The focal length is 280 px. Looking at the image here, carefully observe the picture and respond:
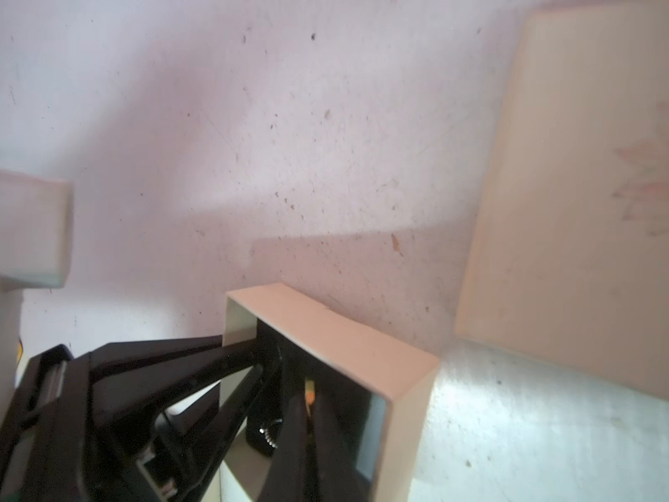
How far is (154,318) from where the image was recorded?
208 mm

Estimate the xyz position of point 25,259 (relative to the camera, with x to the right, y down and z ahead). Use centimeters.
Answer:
(-9.3, 0.2, 7.6)

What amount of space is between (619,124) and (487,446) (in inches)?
4.40

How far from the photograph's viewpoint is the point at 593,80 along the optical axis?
0.257ft

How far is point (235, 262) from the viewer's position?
0.164 metres

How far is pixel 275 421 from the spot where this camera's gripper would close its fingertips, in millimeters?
61

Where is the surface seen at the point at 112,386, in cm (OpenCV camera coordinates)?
(-8.8, 5.0, 10.3)

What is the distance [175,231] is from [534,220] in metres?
0.194

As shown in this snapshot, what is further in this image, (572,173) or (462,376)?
(462,376)

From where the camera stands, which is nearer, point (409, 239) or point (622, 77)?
point (622, 77)

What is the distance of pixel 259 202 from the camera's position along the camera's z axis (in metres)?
0.151

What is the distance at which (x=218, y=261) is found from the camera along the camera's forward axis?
0.170 metres

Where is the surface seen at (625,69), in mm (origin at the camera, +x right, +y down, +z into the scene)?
(71, -42, 76)

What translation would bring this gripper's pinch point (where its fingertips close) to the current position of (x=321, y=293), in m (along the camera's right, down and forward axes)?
(0.001, -0.031, 0.047)

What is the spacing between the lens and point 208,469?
126mm

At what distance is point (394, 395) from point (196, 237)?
5.88 inches

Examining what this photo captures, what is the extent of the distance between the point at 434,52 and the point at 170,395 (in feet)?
0.534

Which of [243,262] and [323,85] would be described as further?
[243,262]

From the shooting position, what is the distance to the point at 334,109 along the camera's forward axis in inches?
5.05

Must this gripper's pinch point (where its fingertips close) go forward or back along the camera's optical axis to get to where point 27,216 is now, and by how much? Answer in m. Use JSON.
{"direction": "back", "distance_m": 0.019}

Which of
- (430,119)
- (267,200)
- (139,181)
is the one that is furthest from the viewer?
(139,181)

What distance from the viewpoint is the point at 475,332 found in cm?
9.7

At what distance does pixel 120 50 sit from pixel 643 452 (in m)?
0.334

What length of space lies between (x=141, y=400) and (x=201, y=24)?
0.184 metres

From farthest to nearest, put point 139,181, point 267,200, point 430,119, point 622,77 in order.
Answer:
1. point 139,181
2. point 267,200
3. point 430,119
4. point 622,77

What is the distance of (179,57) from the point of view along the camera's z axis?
16.6 cm

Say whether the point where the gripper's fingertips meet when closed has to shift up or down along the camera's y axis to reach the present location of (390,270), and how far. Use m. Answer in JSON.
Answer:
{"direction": "up", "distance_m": 0.042}
